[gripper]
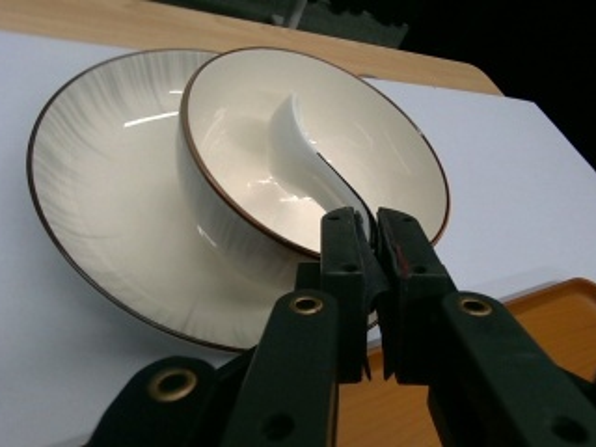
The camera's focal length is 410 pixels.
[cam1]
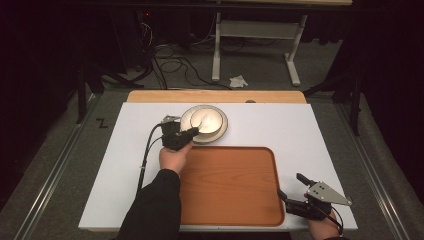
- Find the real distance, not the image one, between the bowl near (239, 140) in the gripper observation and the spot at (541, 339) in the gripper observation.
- My estimate is 8.5 in.
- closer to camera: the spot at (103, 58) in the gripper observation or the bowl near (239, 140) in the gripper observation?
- Pretty sure it's the bowl near (239, 140) in the gripper observation.
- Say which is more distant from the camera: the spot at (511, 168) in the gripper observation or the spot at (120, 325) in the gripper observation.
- The spot at (511, 168) in the gripper observation is further away.
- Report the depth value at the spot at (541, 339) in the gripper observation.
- That's 9.5 in.
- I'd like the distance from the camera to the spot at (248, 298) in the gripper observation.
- 7.1 in from the camera.
